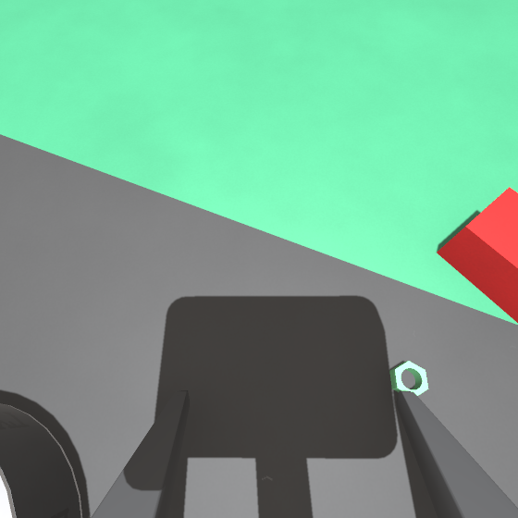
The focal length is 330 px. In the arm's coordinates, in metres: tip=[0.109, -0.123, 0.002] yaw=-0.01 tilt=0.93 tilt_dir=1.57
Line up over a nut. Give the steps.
Nut: at (417, 375)
Spot straight below the gripper: (292, 396)
Offset right in the picture ≈ 0.040 m
Offset up in the picture ≈ 0.006 m
Picture right, in the arm's axes = (cos(yaw), sin(yaw)) = (cos(-0.01), sin(-0.01)) = (1.000, -0.010)
Picture up, in the arm's axes = (-sin(yaw), cos(yaw)) = (0.010, 1.000)
Move = offset right × picture right + offset up × picture up = 0.040 × (1.000, -0.010) + 0.006 × (0.010, 1.000) = (0.040, 0.006) m
Target = tip + move = (0.109, -0.123) + (0.040, 0.006) = (0.149, -0.117) m
Distance to move = √(0.040² + 0.006²) = 0.040 m
Lined up to begin with (within 0.02 m)? 0.040 ≥ 0.02, so no
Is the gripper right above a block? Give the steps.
Block: at (490, 252)
Spot straight below the gripper: (292, 396)
Offset right in the picture ≈ 0.065 m
Offset up in the picture ≈ 0.044 m
Picture right, in the arm's axes = (cos(yaw), sin(yaw)) = (cos(-0.01), sin(-0.01)) = (1.000, -0.010)
Picture up, in the arm's axes = (-sin(yaw), cos(yaw)) = (0.010, 1.000)
Move = offset right × picture right + offset up × picture up = 0.065 × (1.000, -0.010) + 0.044 × (0.010, 1.000) = (0.065, 0.043) m
Target = tip + move = (0.109, -0.123) + (0.065, 0.043) = (0.174, -0.080) m
Distance to move = √(0.065² + 0.043²) = 0.078 m
Lined up (within 0.02 m)? 0.078 ≥ 0.02, so no
